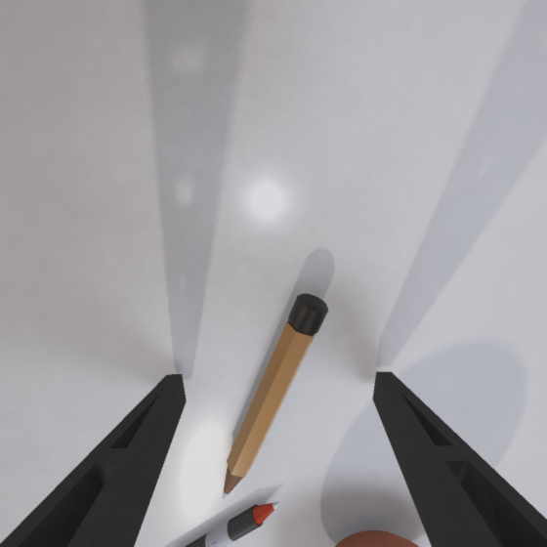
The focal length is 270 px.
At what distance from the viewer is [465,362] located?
0.091 meters

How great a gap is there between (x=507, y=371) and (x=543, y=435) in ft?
0.128

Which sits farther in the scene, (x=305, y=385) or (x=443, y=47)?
(x=305, y=385)

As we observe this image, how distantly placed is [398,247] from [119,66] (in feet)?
0.273

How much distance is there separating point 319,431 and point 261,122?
10.5 cm

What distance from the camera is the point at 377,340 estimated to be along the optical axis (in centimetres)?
8.7

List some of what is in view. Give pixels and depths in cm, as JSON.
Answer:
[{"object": "pencil", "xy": [274, 385], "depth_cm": 8.1}]

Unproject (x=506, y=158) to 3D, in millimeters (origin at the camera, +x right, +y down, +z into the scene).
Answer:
(61, -30, 69)

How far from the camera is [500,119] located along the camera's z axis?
66 mm

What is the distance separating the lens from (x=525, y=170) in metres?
0.070

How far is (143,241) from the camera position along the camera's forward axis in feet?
0.245

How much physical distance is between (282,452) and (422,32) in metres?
0.135

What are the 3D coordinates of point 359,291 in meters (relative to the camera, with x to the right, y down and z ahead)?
(0.026, 0.006, 0.081)

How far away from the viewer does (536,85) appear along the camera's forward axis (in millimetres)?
64

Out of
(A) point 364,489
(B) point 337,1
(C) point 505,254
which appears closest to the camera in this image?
(B) point 337,1

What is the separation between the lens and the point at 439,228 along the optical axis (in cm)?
7.5

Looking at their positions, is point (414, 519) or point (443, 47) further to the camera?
point (414, 519)

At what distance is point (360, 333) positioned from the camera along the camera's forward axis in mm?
86
